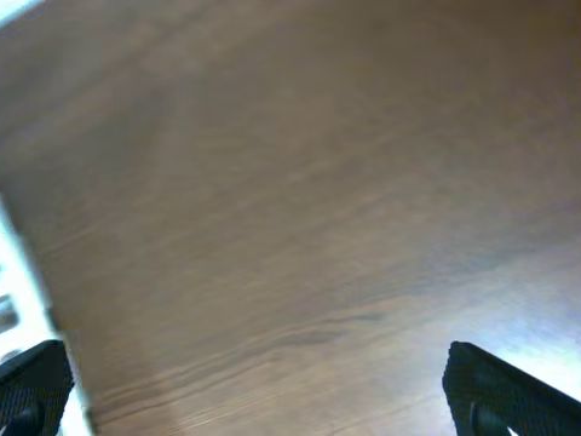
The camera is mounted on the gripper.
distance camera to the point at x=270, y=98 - 352 mm.
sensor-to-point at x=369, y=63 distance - 346 mm.
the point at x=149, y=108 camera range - 360 mm.
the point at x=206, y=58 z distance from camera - 358 mm.
